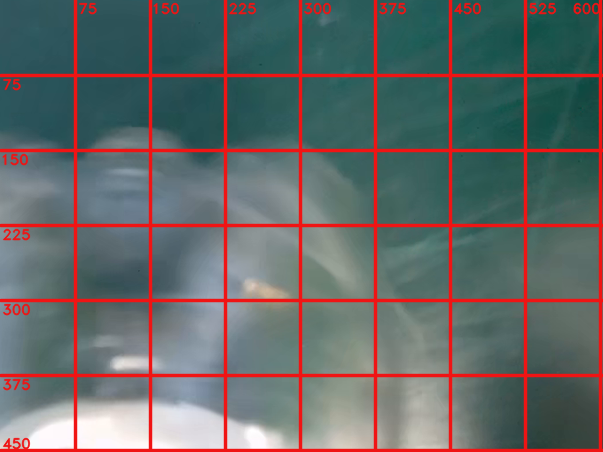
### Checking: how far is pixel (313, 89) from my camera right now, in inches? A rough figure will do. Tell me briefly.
Pixel (313, 89) is at a depth of 4 in.

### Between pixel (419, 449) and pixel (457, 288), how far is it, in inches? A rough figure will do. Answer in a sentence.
A straight line from pixel (457, 288) to pixel (419, 449) would be 1 in long.

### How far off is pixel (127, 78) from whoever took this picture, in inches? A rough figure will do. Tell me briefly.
The image puts pixel (127, 78) at a depth of 4 in.

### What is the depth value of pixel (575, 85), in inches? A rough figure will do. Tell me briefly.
The camera is separated from pixel (575, 85) by 4 in.

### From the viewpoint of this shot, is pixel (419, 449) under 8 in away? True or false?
True

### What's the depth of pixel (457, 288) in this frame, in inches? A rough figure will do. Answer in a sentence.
From the viewpoint of this photo, pixel (457, 288) is 4 in away.

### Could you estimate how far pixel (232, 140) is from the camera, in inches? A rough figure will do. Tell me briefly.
Looking through the camera, pixel (232, 140) is about 4 in away.

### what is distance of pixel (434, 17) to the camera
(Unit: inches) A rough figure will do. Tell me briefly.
The distance between the lens and pixel (434, 17) is 4 in.

